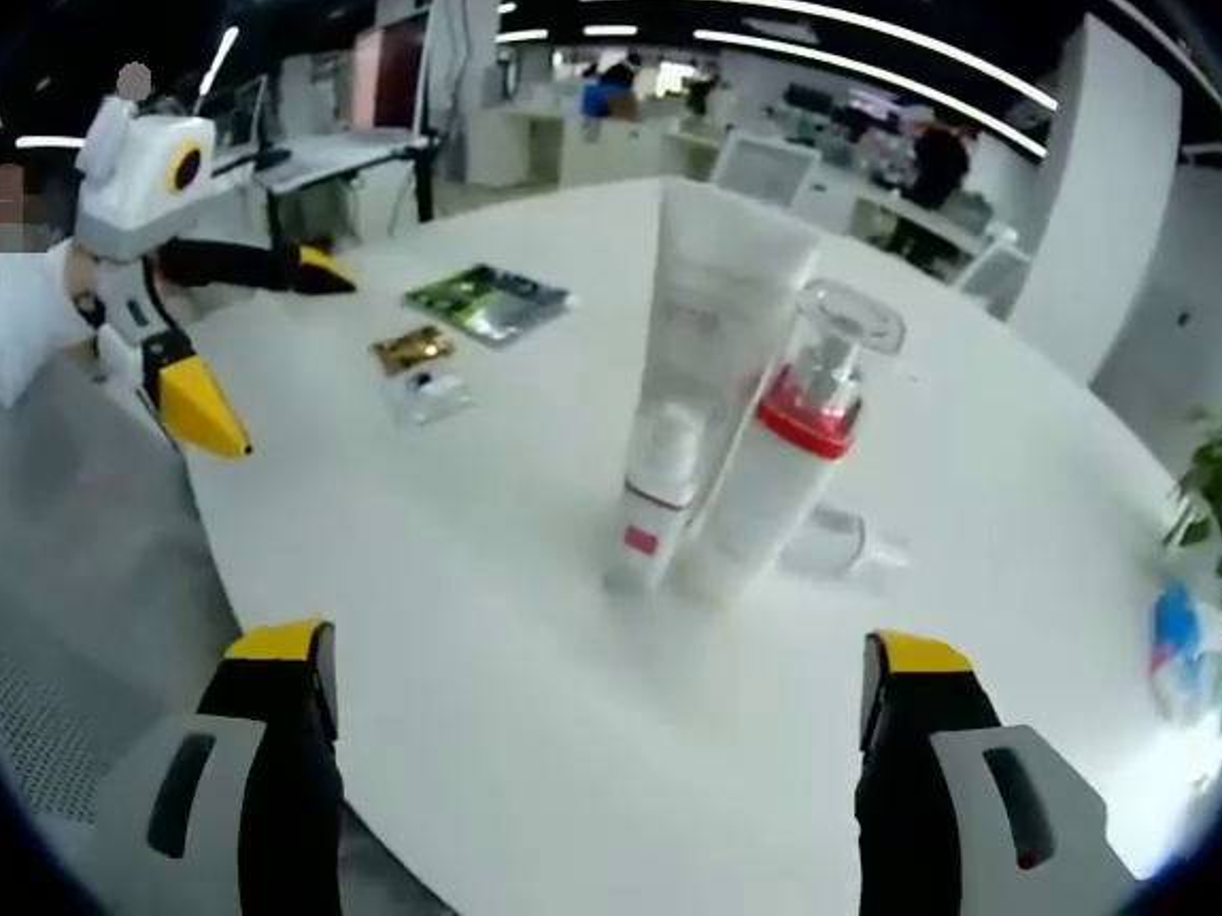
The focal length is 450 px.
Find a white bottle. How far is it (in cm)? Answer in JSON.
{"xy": [666, 447], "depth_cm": 15.8}
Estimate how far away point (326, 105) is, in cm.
253.1
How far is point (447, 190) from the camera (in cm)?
318.2
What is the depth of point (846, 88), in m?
2.548
